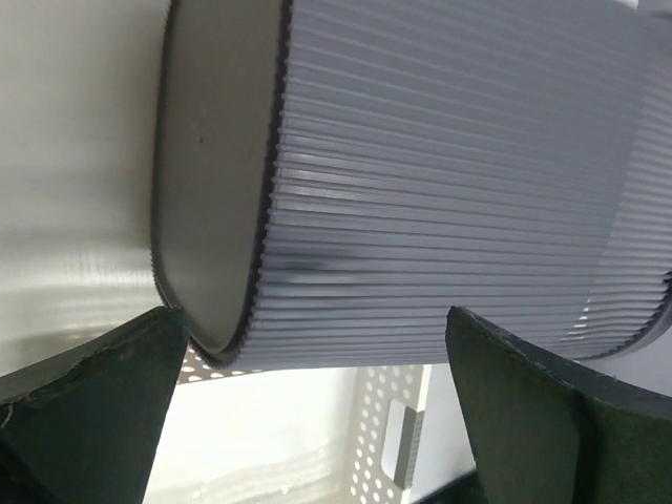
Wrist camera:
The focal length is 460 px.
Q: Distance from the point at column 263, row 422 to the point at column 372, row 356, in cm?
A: about 25.5 centimetres
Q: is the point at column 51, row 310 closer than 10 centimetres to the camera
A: no
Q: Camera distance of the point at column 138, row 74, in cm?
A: about 30.5 centimetres
